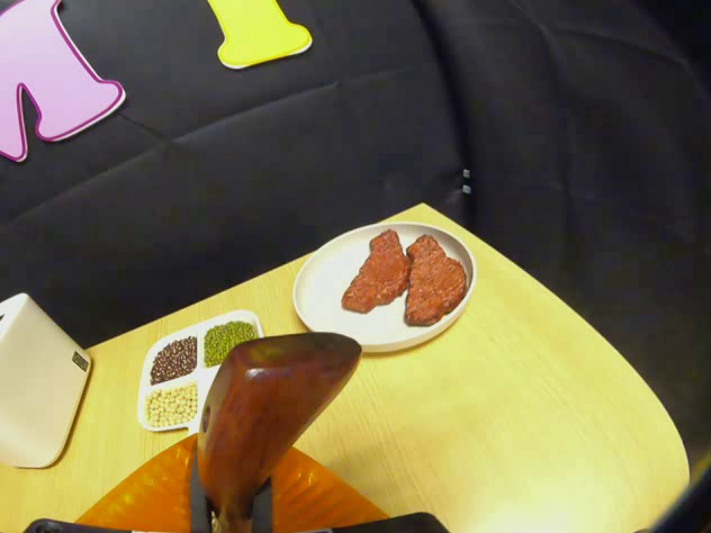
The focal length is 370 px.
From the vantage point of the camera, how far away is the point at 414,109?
660mm

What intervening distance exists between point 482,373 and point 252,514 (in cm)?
25.2

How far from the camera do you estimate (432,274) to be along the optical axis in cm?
37.8

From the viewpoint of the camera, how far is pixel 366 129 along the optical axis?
622 mm

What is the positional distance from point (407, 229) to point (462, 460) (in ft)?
1.006

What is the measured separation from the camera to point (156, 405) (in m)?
0.306

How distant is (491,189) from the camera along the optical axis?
0.771 meters

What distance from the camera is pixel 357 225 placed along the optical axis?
2.291 feet

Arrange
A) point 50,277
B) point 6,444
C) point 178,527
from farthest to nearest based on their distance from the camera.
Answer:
1. point 50,277
2. point 6,444
3. point 178,527

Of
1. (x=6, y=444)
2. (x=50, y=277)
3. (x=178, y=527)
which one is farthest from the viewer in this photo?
(x=50, y=277)

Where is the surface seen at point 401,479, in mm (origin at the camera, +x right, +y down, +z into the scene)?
(48, 169, 220)

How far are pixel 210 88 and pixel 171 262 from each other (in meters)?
0.331

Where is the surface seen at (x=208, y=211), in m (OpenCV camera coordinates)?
(-0.229, -0.101, 0.536)

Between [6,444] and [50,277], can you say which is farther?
[50,277]

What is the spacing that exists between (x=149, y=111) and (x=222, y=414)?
525 mm

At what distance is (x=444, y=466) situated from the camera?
223 millimetres

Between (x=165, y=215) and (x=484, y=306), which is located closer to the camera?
(x=484, y=306)

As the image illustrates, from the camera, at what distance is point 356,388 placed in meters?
0.304

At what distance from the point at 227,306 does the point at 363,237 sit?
20.5 centimetres

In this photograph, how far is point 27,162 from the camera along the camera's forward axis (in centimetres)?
34.6

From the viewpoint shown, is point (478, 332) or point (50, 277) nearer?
point (478, 332)

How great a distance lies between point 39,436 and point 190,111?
21.39 inches

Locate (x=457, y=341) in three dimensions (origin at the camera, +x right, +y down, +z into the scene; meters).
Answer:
(0.098, 0.075, 0.321)
